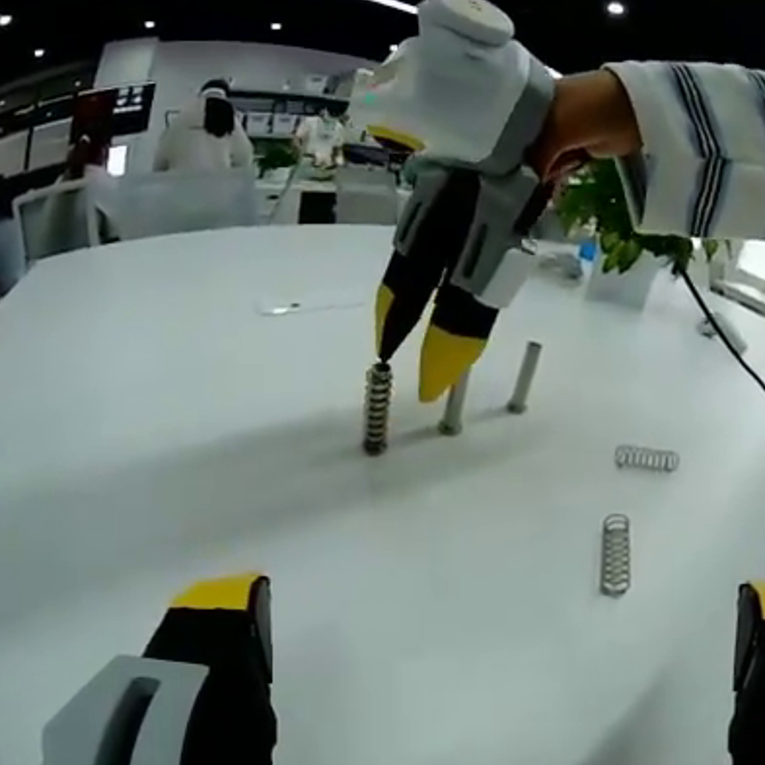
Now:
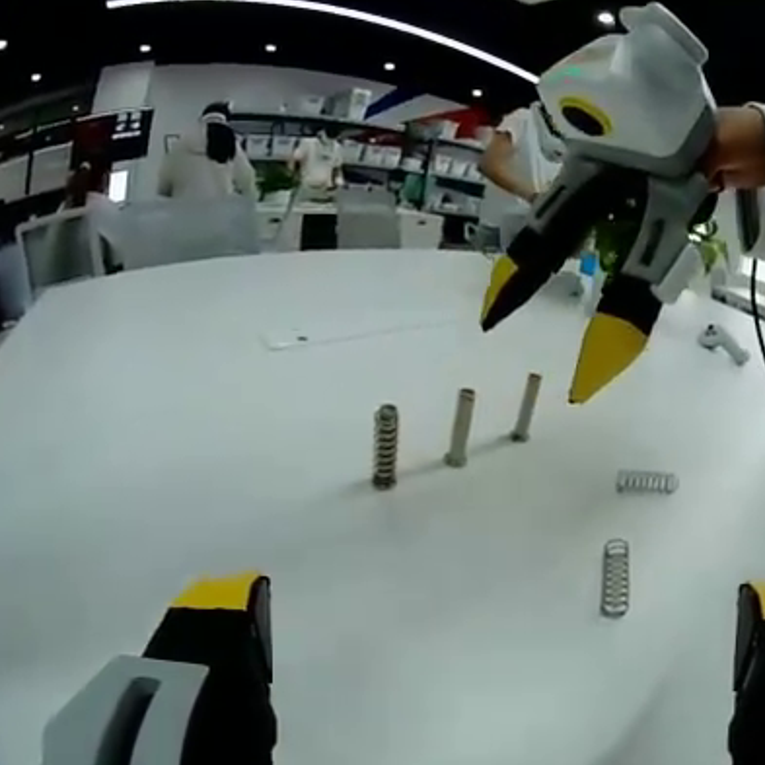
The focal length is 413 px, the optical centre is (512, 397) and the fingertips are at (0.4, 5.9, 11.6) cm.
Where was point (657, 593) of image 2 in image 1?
[658, 572]
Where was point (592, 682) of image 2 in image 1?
[591, 666]
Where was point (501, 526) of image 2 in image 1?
[497, 497]
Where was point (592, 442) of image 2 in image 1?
[592, 417]
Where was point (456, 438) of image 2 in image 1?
[451, 406]
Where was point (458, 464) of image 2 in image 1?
[453, 432]
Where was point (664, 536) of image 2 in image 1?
[665, 514]
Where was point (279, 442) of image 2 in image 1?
[268, 406]
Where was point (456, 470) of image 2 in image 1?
[451, 438]
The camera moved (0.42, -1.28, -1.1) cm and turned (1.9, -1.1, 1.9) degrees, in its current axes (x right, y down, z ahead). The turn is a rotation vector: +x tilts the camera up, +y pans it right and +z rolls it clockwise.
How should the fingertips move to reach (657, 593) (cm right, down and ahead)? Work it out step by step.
Match in image 1: (658, 572)
Lens distortion: too large to triangulate
Estimated depth ≈ 22.1 cm
Right of the camera ≈ 8.9 cm
Down from the camera ≈ 12.0 cm
Offset = (right, down, depth) − fingertips = (8.9, 12.0, 22.1) − (0.4, 5.9, 11.6) = (8.5, 6.1, 10.5) cm
Would closing now pinch that exact spot? no
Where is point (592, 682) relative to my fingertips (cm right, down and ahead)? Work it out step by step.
Match in image 1: (591, 666)
Lens distortion: too large to triangulate
Estimated depth ≈ 16.2 cm
Right of the camera ≈ 3.9 cm
Down from the camera ≈ 13.8 cm
Offset = (right, down, depth) − fingertips = (3.9, 13.8, 16.2) − (0.4, 5.9, 11.6) = (3.5, 7.9, 4.6) cm
Would closing now pinch that exact spot? no
